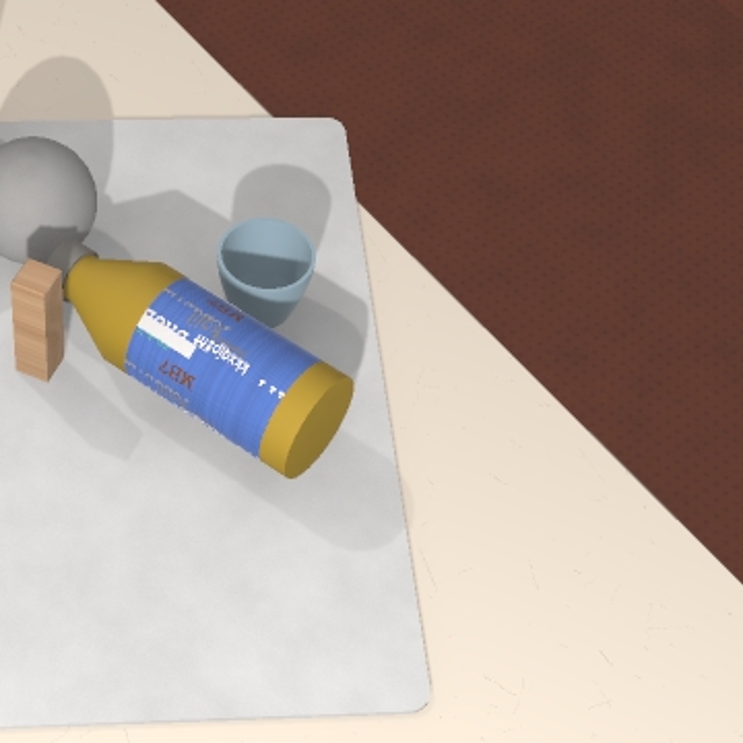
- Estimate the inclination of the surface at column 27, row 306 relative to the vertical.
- ~0°
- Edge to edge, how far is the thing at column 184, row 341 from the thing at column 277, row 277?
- ~1.1 cm
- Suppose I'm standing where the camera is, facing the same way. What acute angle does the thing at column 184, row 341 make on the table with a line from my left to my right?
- ~34°
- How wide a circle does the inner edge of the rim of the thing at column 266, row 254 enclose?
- ~4.6 cm
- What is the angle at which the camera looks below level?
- ~51°
